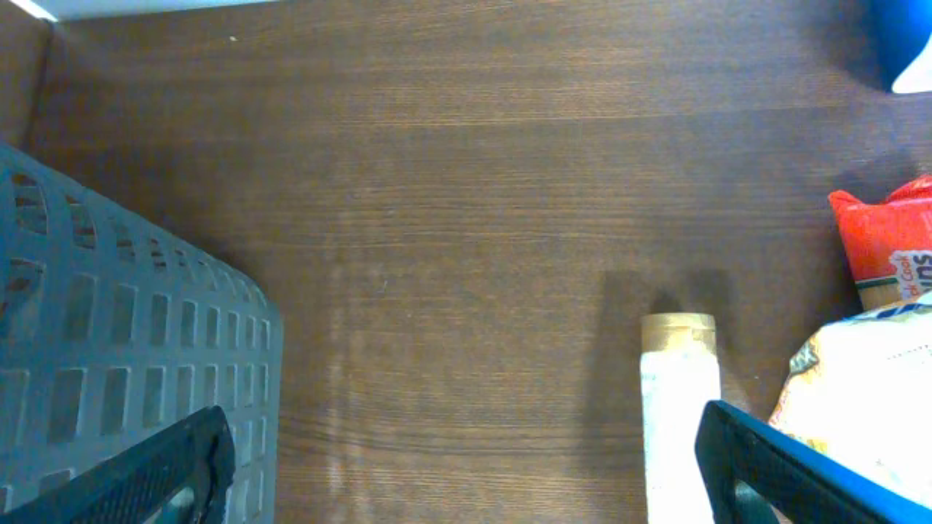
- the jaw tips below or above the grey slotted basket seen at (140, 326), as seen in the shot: below
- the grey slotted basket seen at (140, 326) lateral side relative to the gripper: left
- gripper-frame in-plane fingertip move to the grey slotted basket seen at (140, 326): left 151 millimeters, down 50 millimeters
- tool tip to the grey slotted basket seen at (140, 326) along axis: 111 millimeters
